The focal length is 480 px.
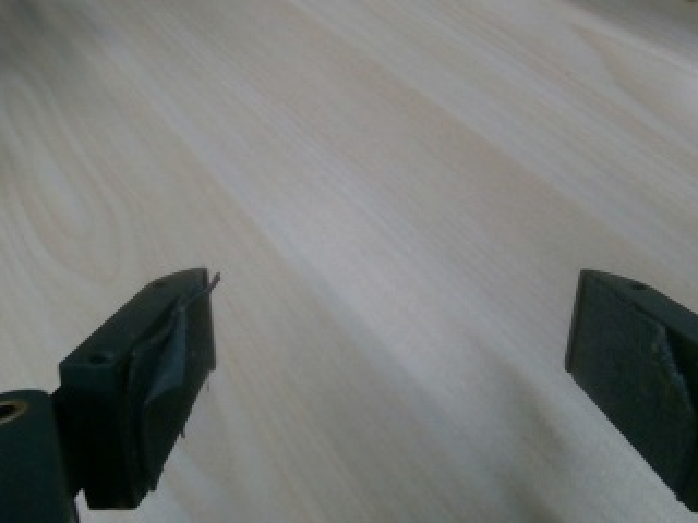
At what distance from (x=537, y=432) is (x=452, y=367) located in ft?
0.08

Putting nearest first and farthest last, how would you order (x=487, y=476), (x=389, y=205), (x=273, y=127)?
1. (x=487, y=476)
2. (x=389, y=205)
3. (x=273, y=127)

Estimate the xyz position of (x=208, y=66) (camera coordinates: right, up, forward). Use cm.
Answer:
(-5.9, 8.2, 19.9)

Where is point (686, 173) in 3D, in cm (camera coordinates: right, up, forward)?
(10.6, 2.8, 14.9)

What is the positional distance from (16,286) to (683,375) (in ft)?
0.59

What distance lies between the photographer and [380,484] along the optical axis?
114mm

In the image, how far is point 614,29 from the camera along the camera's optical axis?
185 millimetres

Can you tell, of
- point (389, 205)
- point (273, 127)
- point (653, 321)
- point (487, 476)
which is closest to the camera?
point (653, 321)

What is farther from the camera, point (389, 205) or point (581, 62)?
point (581, 62)

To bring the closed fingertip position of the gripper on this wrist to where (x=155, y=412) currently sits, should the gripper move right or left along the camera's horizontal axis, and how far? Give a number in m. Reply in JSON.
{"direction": "left", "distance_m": 0.037}

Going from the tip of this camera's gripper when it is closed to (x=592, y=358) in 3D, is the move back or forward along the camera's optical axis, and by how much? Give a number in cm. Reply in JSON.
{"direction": "back", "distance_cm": 2.3}

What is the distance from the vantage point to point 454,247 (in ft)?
0.47

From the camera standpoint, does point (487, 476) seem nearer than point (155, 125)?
Yes

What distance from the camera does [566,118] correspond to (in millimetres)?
165

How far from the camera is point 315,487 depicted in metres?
0.12

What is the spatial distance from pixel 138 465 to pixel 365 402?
0.225 feet

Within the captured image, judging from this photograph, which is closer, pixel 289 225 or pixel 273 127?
pixel 289 225

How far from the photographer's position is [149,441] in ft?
0.22

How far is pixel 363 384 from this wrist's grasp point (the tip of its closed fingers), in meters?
0.03

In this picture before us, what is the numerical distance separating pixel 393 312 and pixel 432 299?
0.039 ft

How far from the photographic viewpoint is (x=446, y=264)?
0.14 metres

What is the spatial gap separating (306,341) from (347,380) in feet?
0.05

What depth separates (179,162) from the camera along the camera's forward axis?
174 mm

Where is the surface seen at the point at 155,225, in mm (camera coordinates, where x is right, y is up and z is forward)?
(-66, 12, 160)

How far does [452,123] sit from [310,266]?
2.92 inches

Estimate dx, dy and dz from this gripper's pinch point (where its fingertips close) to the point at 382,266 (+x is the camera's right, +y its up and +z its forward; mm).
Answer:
(2, 5, 31)

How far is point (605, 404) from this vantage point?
0.282 feet
